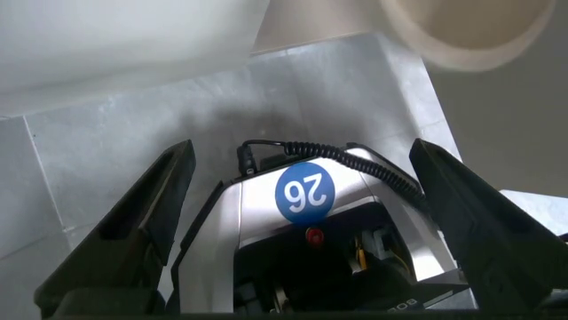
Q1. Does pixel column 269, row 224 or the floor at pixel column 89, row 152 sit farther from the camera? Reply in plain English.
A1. Given pixel column 269, row 224 and the floor at pixel column 89, row 152, the farther one from the lens is the floor at pixel column 89, row 152.

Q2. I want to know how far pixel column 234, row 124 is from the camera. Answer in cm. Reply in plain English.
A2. Pixel column 234, row 124 appears at a camera distance of 64.7cm.

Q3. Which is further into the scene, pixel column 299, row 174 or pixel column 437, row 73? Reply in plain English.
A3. Looking at pixel column 299, row 174 and pixel column 437, row 73, the one further back is pixel column 437, row 73.

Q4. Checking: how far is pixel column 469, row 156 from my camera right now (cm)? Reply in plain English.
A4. The z-distance from the camera to pixel column 469, row 156 is 64.5cm.

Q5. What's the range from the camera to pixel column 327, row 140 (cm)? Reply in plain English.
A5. From the viewpoint of this photo, pixel column 327, row 140 is 70.7cm away.

